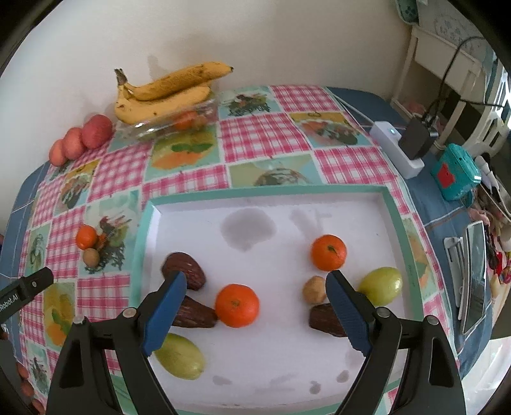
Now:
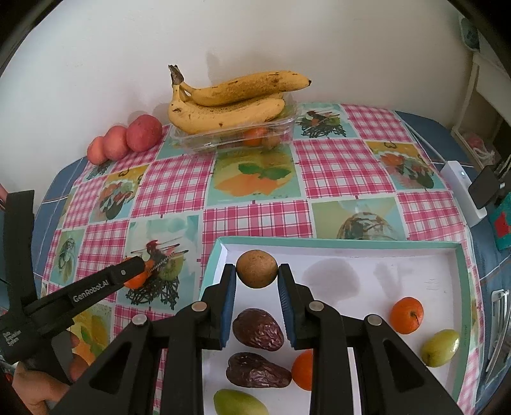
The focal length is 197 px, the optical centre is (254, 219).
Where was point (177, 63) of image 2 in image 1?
[121, 67]
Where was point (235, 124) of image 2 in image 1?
[166, 111]
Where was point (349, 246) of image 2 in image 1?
[258, 194]
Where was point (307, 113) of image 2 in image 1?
[236, 97]
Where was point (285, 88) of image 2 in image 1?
[209, 76]
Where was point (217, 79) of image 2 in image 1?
[156, 77]
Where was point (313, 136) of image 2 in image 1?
[238, 115]
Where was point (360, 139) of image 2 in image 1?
[283, 112]
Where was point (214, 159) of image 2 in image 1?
[153, 144]
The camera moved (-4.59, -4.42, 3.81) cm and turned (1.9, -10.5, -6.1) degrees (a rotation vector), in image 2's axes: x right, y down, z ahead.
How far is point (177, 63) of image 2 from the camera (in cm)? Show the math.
Match in image 1: (121, 67)
Lens distortion: too large to triangulate
Estimated depth ≈ 27.4 cm
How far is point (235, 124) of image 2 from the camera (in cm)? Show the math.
Match in image 1: (166, 111)
Lens distortion: too large to triangulate
Estimated depth ≈ 23.7 cm
